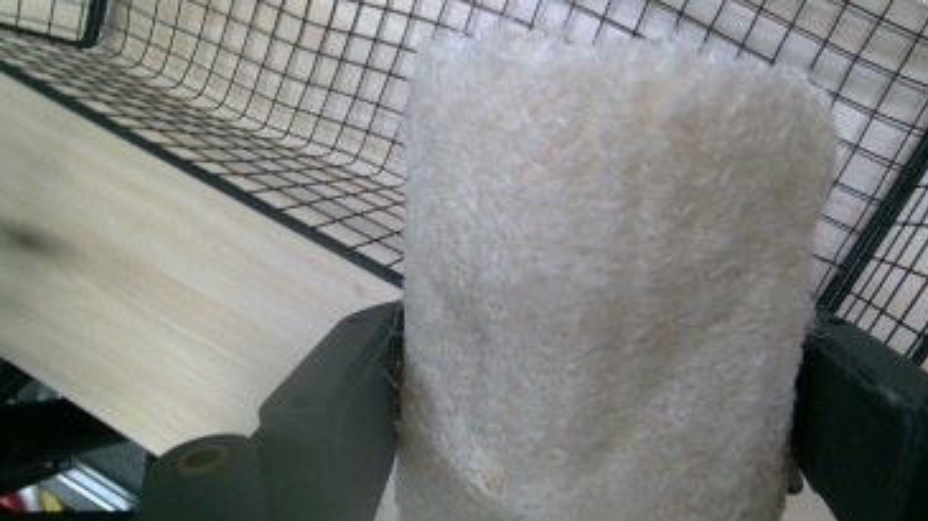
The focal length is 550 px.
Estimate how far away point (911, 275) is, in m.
0.195
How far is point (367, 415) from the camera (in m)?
0.078
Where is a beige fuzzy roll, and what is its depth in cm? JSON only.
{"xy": [619, 163], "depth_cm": 6.1}
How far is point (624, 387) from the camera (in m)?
0.070
